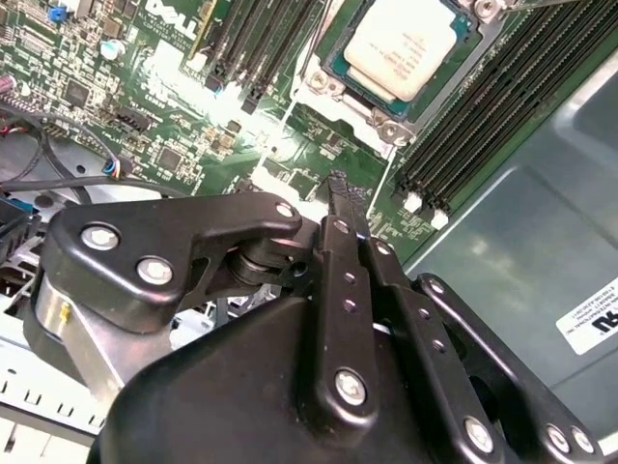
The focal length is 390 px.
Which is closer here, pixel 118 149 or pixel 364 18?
pixel 364 18

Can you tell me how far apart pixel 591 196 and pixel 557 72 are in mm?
73

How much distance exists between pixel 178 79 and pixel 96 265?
0.17 m

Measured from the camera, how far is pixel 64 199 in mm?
261

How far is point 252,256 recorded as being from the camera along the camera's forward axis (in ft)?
0.36

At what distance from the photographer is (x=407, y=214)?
0.786 feet

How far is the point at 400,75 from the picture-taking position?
190mm

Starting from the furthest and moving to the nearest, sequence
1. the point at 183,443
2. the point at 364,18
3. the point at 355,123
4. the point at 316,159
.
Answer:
the point at 316,159, the point at 355,123, the point at 364,18, the point at 183,443

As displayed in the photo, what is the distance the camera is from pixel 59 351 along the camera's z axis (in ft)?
0.25

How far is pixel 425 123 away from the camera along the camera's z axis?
0.682 feet

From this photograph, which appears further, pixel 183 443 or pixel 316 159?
pixel 316 159

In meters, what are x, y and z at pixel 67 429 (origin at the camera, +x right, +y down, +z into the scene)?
(-0.147, 0.122, 0.232)

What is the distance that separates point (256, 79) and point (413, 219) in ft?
0.41

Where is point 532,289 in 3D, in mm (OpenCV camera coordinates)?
(97, 26, 164)

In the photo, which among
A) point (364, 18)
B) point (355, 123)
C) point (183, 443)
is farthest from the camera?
point (355, 123)

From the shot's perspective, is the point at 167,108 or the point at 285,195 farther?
the point at 285,195

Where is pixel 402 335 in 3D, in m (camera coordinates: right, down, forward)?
(0.022, 0.025, 0.089)

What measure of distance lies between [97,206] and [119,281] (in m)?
0.02

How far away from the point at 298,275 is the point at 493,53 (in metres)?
0.16

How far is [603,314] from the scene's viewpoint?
0.438 ft

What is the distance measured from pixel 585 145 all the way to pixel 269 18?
161 mm

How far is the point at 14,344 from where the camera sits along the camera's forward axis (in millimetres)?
197

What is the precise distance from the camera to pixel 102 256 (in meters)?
0.07
